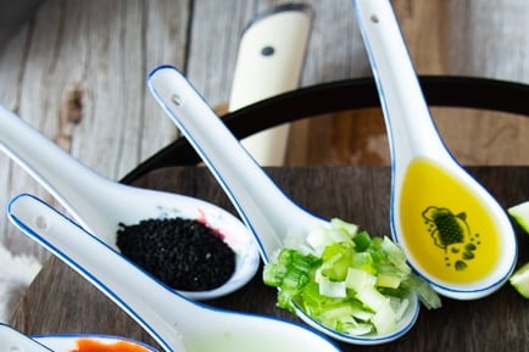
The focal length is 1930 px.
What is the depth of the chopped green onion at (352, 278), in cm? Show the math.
Edges: (281, 309), (393, 241)
True span parallel to the image plane ≈ 4.4 cm
Span in the image = √((393 - 281)² + (309 - 241)²) = 131 px
Depth = focal length · true span / span in the image = 1930 · 4.4 / 131 = 64.8 cm
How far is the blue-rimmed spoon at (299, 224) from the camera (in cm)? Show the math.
Edges: (148, 81), (409, 330)
True span parallel to the image plane ≈ 12.8 cm
Span in the image = √((409 - 148)² + (330 - 81)²) = 361 px
Depth = focal length · true span / span in the image = 1930 · 12.8 / 361 = 68.4 cm
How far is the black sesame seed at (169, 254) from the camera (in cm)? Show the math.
Edges: (120, 254), (235, 255)
True span parallel to the image plane ≈ 4.1 cm
Span in the image = √((235 - 120)² + (255 - 254)²) = 115 px
Depth = focal length · true span / span in the image = 1930 · 4.1 / 115 = 68.8 cm
